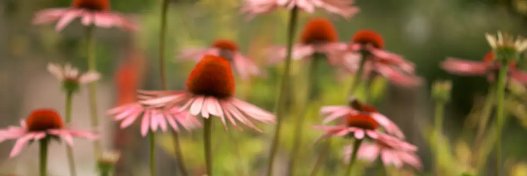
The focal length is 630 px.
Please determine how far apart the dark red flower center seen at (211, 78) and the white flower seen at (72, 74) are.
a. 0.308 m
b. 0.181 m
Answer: b
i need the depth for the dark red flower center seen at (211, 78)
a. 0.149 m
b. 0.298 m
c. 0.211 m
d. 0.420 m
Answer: d
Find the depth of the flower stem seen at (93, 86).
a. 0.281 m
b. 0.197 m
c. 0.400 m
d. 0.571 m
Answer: d
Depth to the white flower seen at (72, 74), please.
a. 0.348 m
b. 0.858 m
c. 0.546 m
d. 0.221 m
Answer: c
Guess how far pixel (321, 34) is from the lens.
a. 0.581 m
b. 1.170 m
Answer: a
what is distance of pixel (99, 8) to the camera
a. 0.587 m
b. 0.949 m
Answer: a
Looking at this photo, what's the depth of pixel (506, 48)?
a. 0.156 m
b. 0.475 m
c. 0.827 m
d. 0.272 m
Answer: b
